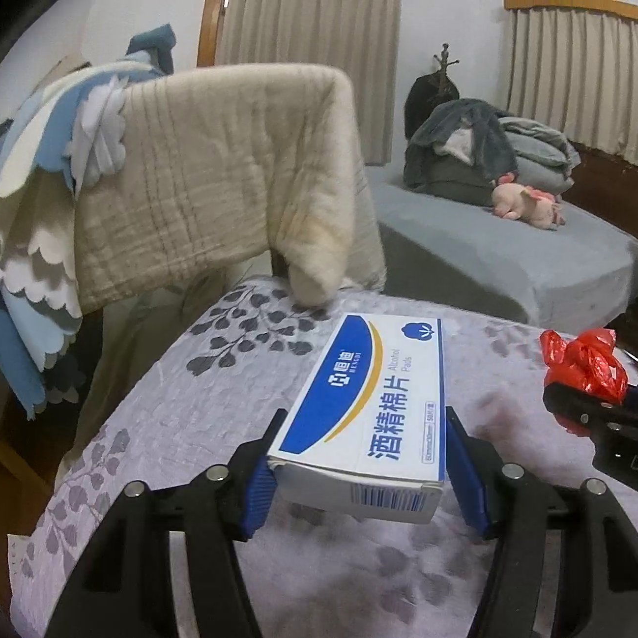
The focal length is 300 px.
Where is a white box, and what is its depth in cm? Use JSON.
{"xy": [360, 445], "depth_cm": 9.0}
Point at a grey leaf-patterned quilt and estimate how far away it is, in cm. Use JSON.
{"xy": [319, 573], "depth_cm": 13.6}
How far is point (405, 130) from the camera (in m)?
2.268
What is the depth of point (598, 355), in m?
0.145
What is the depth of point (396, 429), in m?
0.095
